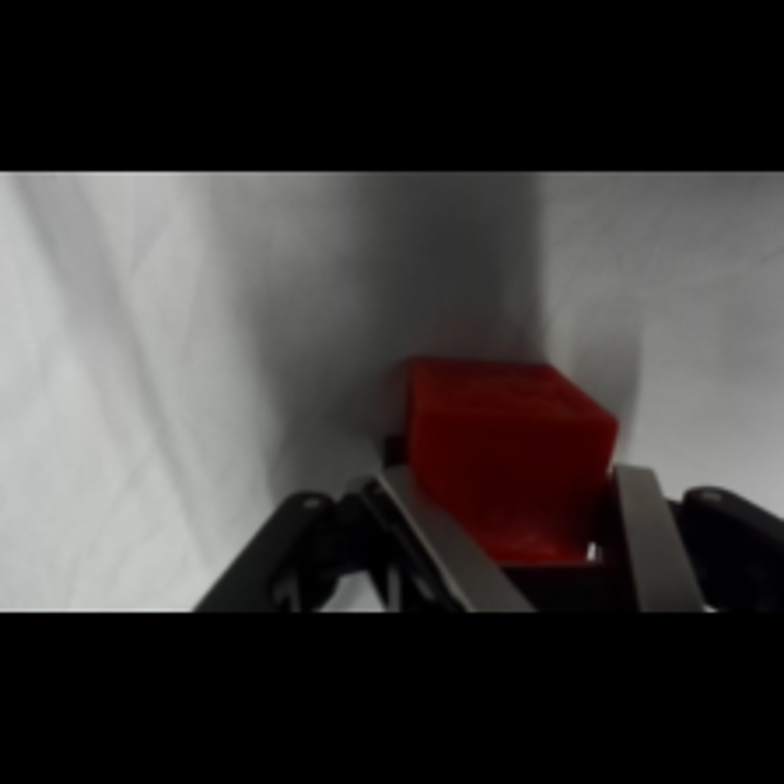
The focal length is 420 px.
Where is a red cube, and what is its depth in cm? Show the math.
Location: (519, 456)
Edges: (411, 458), (607, 468)
Size in pixels = sqrt((607 - 411)^2 + (468 - 458)^2) = 196 px
True size: about 5.1 cm
Depth = focal length * true size / size in pixels = 420 * 5.1 / 196 = 10.9 cm
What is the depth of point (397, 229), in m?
0.14
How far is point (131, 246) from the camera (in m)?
0.14
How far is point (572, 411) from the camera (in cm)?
11.3
